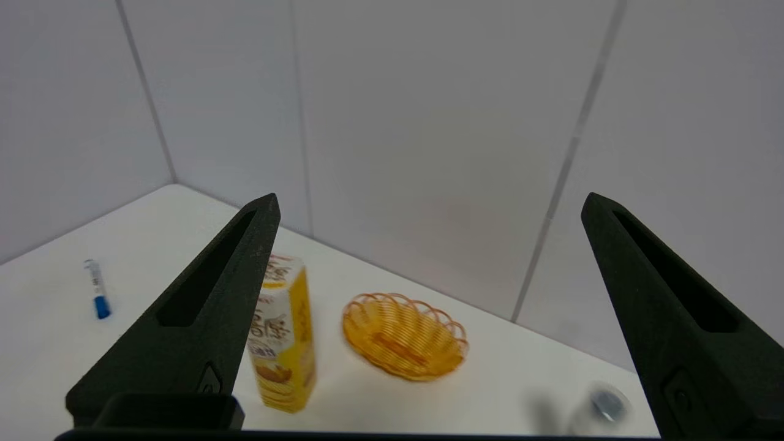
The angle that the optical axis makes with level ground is 37 deg.
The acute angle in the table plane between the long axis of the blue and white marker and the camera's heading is 40 deg.
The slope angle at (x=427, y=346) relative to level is 19 deg.
